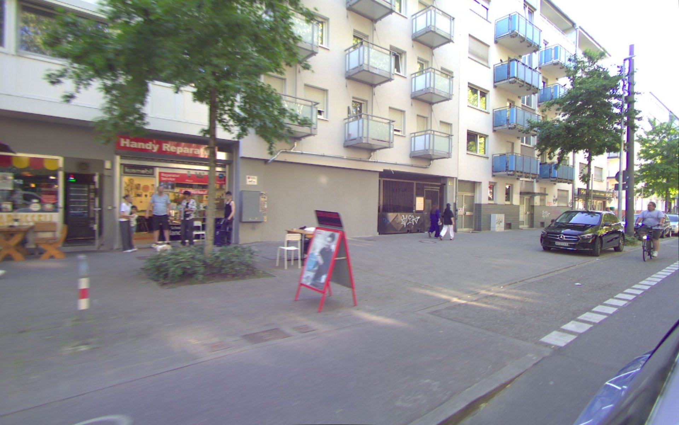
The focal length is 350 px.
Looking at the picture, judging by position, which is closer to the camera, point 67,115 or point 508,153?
point 67,115

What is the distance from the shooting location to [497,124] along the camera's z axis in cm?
2239

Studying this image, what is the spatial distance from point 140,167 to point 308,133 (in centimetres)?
557

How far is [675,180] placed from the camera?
3066 cm

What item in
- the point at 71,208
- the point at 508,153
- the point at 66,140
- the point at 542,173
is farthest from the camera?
the point at 542,173

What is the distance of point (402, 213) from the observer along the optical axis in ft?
57.1

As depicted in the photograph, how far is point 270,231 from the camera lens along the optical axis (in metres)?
12.8

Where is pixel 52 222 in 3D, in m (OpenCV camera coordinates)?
(-7.83, 0.38, 9.71)

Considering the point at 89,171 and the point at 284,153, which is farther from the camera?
the point at 284,153

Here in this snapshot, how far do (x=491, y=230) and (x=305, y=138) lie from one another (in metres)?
13.4

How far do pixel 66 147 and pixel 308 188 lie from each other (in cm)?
766

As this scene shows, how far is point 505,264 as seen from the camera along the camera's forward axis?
9.32 m

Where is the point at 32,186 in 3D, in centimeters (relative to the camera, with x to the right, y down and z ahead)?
(-1278, -89, 1485)

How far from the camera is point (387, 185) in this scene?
78.2 ft

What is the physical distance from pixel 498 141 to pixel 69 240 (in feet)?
74.6

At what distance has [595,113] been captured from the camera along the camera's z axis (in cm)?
1726

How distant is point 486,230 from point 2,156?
21.5 metres

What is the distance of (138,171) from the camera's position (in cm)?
1107

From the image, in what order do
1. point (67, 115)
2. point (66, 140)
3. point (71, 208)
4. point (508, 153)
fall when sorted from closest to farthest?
point (67, 115) → point (66, 140) → point (71, 208) → point (508, 153)

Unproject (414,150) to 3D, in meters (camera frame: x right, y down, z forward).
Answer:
(3.87, -2.72, 17.15)

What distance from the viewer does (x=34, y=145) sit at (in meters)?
9.52

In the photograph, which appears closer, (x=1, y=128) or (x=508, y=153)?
(x=1, y=128)

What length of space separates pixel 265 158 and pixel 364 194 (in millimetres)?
4970
